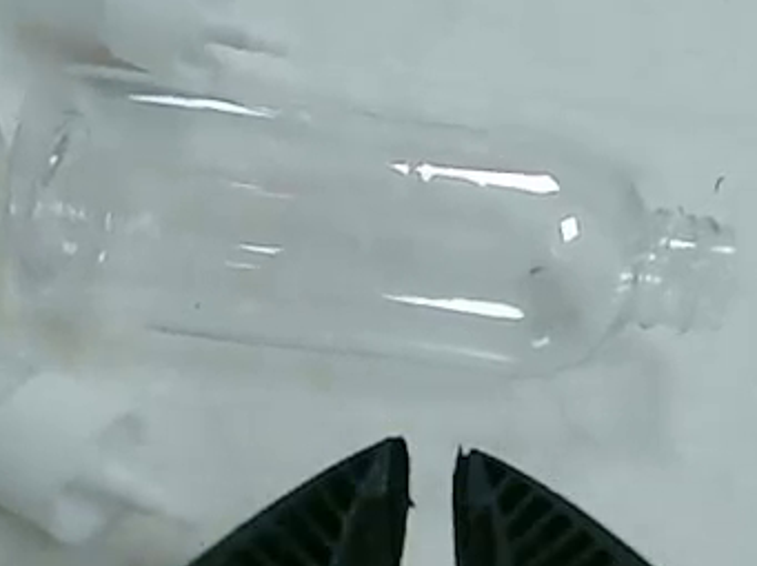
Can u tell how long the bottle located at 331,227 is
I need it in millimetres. 145 millimetres
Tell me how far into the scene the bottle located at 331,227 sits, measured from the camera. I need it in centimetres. 20.2 centimetres
